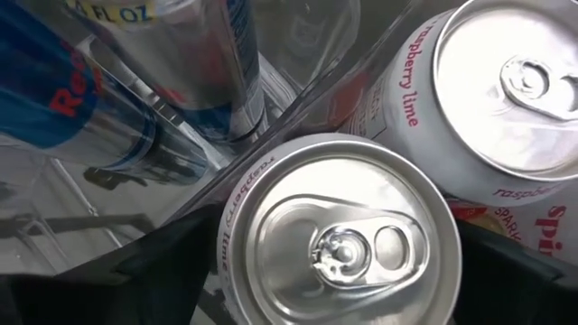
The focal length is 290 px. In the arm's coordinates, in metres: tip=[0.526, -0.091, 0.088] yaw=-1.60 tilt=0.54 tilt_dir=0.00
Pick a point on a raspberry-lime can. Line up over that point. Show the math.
Raspberry-lime can: pixel (339, 239)
Where the gripper would land: (317, 214)
Gap right in the picture ≈ 0.002 m
Gap up in the picture ≈ -0.006 m
Picture right, in the arm's axes = (cos(yaw), sin(yaw)) = (cos(-1.60), sin(-1.60)) = (-0.029, -1.000)
Picture up, in the arm's axes = (-sin(yaw), cos(yaw)) = (1.000, -0.029)
Move = gap right × picture right + gap up × picture up = 0.002 × (-0.029, -1.000) + (-0.006) × (1.000, -0.029) = (-0.006, -0.002) m
New position = tip + move = (0.526, -0.091) + (-0.006, -0.002) = (0.520, -0.093) m
Distance to move = √((-0.006)² + (-0.002)²) = 0.006 m
Lined up to begin with (within 0.02 m)? 0.006 < 0.02, so yes
